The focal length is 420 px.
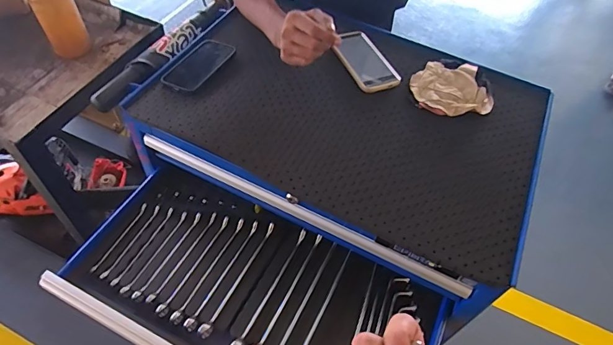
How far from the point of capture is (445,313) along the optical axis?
2.284ft

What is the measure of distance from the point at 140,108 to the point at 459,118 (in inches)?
22.18

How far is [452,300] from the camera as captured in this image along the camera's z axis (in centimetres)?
70.4

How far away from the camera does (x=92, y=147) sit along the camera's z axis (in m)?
1.925

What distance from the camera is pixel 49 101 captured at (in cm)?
93.0

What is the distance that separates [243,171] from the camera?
657mm

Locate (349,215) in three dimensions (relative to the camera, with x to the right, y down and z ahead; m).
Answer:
(0.063, 0.063, 0.627)

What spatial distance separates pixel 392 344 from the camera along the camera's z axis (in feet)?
0.996

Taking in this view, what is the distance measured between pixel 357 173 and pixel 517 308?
180.7 cm

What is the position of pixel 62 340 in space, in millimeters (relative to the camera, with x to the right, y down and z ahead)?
(-896, 620, 1545)

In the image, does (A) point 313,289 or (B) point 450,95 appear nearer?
(A) point 313,289

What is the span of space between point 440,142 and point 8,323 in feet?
5.436

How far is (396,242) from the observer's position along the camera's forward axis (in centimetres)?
60.7

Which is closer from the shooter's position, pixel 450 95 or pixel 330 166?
pixel 330 166

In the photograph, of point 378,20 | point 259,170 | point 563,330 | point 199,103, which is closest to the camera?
point 259,170

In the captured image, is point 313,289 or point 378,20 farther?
point 378,20

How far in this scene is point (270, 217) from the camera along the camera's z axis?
0.783 m

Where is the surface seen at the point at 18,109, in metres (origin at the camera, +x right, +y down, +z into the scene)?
(-0.621, -0.136, 0.904)

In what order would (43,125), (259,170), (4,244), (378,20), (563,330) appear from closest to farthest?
(259,170) < (43,125) < (378,20) < (4,244) < (563,330)

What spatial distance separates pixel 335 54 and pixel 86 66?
2.010ft

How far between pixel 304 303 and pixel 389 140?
310 millimetres

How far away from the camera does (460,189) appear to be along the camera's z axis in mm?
678

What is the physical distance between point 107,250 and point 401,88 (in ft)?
2.003
